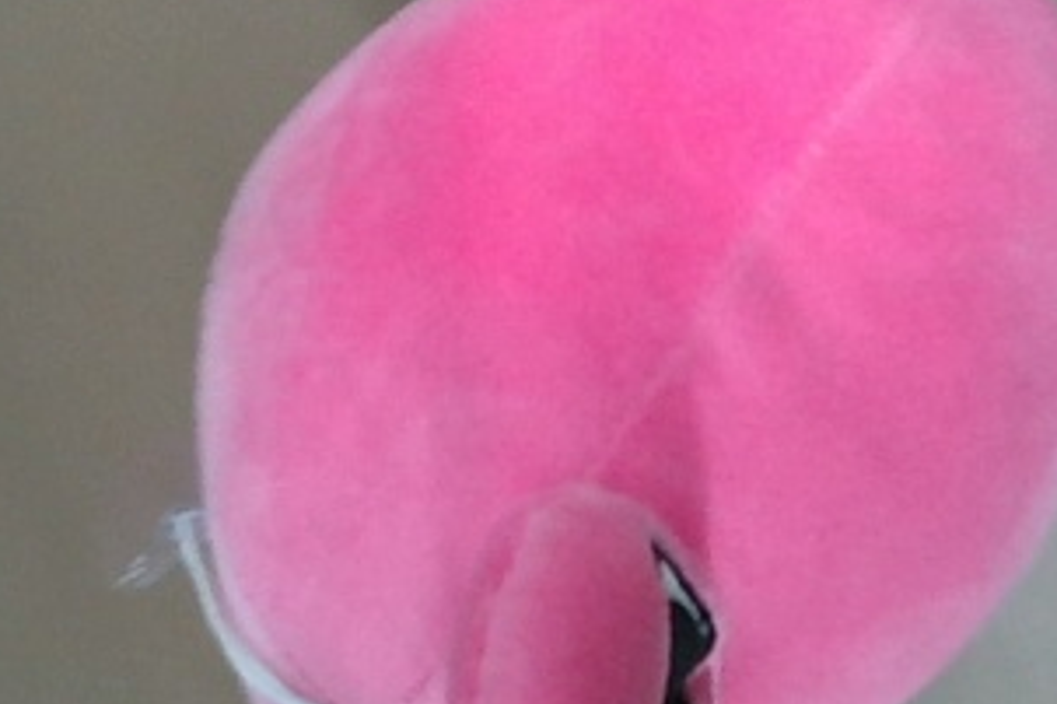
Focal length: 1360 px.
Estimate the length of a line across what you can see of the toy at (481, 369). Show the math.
Real span: about 12.4 cm
Edges: (242, 192), (911, 689)
Apparent span = sqrt((911 - 242)^2 + (689 - 192)^2) = 833 px
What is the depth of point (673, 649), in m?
0.166
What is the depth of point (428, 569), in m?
0.177
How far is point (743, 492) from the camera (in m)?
0.178
